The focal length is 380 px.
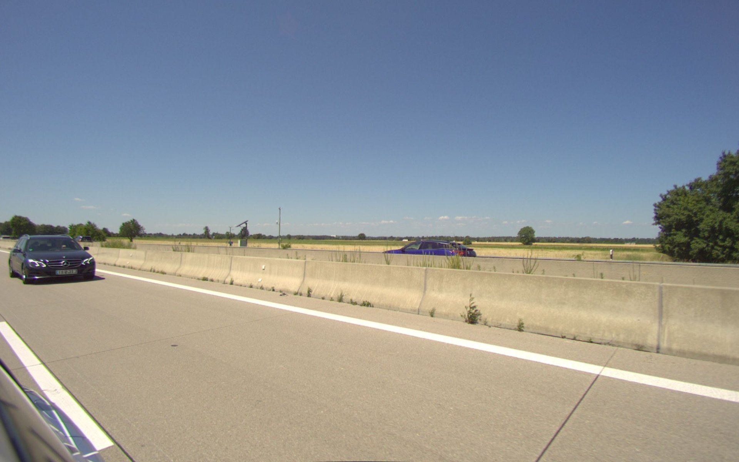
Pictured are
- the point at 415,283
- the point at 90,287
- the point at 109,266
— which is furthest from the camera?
the point at 109,266

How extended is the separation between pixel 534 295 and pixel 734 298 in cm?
220

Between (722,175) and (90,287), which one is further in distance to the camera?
(722,175)

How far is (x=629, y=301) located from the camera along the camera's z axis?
5.01m

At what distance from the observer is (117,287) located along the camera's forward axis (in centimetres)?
1102

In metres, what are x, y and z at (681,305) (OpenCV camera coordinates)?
(3.90, 0.90, 4.71)

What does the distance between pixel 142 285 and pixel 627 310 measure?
12.0 metres

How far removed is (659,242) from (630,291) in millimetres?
29023

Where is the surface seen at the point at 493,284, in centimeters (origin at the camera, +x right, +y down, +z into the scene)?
(211, 87, 628)

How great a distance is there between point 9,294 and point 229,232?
49.0 meters

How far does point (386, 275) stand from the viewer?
25.4ft

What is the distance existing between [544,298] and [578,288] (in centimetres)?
49

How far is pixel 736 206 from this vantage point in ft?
79.2

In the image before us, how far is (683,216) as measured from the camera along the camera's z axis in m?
25.8

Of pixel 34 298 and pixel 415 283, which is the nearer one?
pixel 415 283

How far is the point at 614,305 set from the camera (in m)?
5.15

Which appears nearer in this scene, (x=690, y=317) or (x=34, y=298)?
(x=690, y=317)

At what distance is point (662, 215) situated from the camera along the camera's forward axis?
27699mm

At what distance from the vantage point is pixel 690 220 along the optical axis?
25.1 metres

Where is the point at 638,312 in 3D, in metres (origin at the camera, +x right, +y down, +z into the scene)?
(3.58, 1.05, 5.01)

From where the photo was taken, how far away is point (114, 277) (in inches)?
543

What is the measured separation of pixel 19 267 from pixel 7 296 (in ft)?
18.8

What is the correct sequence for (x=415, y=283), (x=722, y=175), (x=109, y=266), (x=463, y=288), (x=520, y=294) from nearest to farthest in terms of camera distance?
(x=520, y=294) < (x=463, y=288) < (x=415, y=283) < (x=109, y=266) < (x=722, y=175)
